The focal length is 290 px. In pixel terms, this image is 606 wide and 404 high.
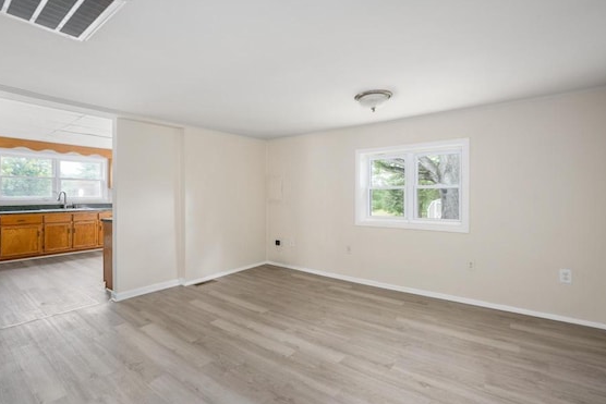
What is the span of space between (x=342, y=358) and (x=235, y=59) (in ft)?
8.40

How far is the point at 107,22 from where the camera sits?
5.63ft

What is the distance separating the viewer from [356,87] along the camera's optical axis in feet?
9.53

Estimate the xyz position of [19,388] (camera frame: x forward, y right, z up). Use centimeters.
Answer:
(193, -198, -130)

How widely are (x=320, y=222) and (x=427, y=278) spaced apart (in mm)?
1813

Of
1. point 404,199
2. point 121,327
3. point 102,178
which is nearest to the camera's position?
point 121,327

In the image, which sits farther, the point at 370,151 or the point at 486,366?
the point at 370,151

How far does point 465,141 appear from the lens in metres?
3.68

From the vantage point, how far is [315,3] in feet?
5.32

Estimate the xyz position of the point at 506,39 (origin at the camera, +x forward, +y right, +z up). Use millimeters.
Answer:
(2049, 1371, 1099)

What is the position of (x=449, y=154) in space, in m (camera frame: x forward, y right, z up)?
(3.89, 1.89, 0.62)

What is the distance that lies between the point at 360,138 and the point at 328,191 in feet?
3.18

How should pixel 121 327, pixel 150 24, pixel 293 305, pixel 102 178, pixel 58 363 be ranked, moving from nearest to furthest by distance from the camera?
pixel 150 24, pixel 58 363, pixel 121 327, pixel 293 305, pixel 102 178

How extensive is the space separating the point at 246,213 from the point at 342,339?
3.12m

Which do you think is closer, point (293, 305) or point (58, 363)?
point (58, 363)

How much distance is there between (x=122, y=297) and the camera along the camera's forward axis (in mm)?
3657

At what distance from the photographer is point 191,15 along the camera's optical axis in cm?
170

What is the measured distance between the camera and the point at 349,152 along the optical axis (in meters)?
4.62

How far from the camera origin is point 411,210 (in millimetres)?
4143

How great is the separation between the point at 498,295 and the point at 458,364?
60.6 inches

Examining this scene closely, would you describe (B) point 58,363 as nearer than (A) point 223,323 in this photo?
Yes

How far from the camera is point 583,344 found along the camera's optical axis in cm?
270

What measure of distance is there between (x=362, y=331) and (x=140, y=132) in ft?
12.2
